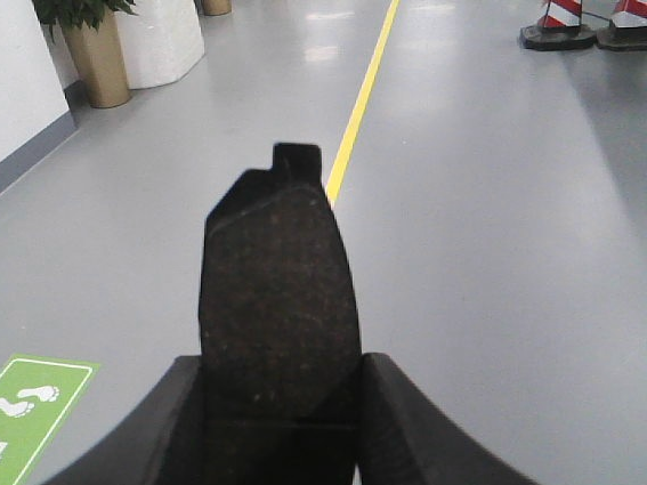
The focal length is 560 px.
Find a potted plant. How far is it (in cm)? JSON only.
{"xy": [88, 23], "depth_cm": 290.7}
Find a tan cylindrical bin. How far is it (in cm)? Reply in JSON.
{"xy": [95, 50], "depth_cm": 306.4}
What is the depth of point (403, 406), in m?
0.101
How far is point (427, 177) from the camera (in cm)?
220.8
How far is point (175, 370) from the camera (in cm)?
12.5
